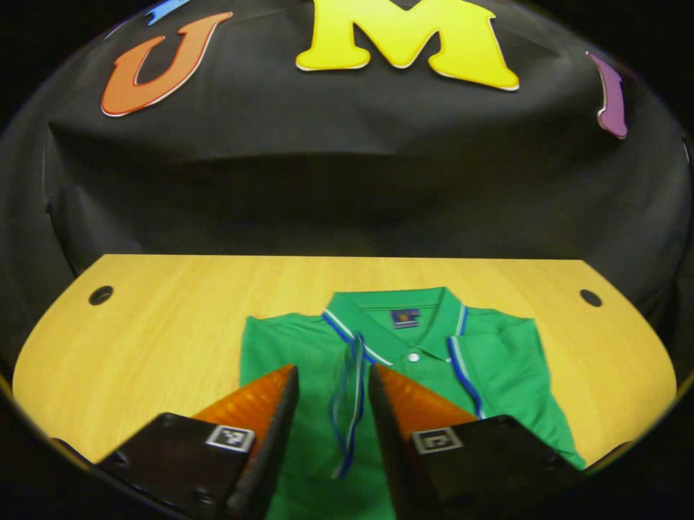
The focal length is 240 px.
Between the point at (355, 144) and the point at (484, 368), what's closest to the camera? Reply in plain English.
The point at (484, 368).
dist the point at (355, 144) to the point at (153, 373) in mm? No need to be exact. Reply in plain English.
About 400 millimeters apart.
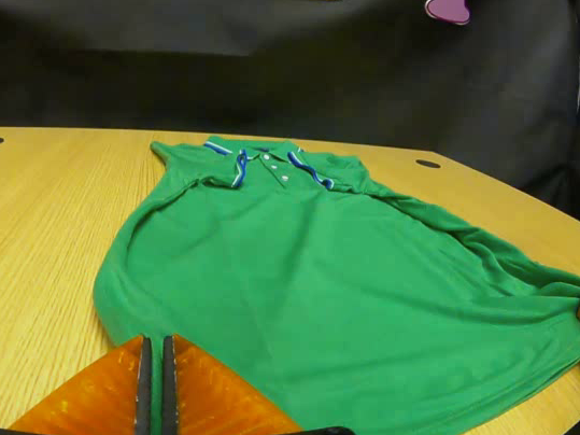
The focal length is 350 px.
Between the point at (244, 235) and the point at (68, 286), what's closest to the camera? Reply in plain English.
The point at (68, 286).
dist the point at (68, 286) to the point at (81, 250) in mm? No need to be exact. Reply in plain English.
About 48 millimeters apart.
